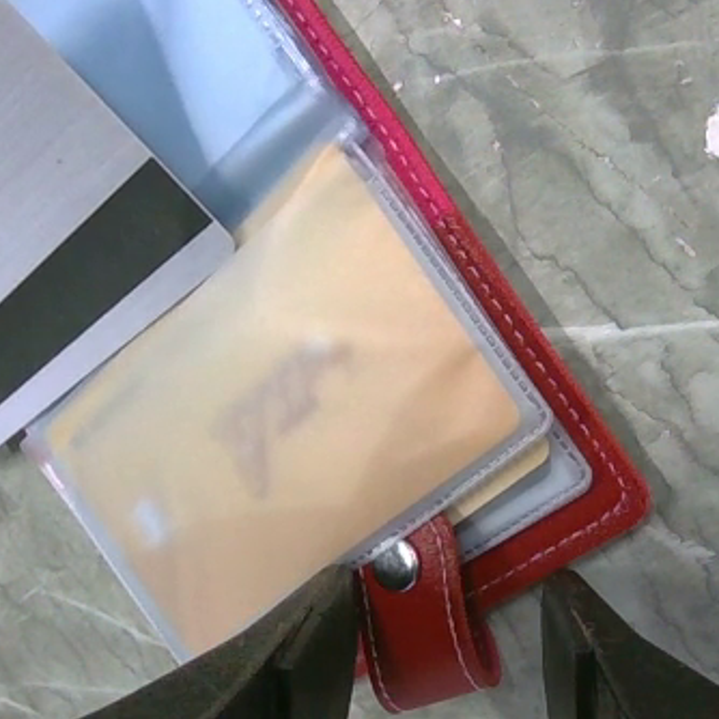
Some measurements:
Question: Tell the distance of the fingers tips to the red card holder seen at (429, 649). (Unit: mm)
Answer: Looks like 14 millimeters.

